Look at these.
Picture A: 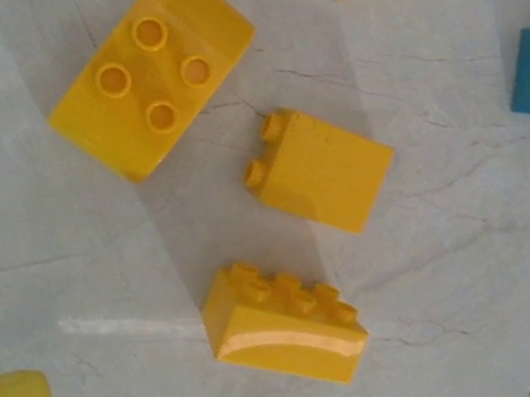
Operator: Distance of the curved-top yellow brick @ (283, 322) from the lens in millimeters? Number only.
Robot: 161
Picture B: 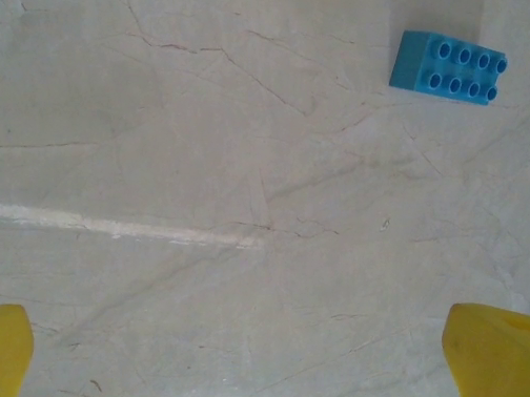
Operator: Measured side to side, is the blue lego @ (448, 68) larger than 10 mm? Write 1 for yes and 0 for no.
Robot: 1
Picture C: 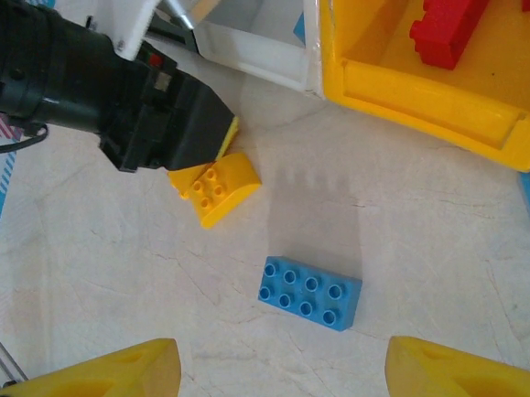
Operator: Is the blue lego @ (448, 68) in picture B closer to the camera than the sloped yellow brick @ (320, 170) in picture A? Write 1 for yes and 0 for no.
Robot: 0
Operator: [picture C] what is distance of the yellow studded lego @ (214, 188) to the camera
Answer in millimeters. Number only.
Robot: 276
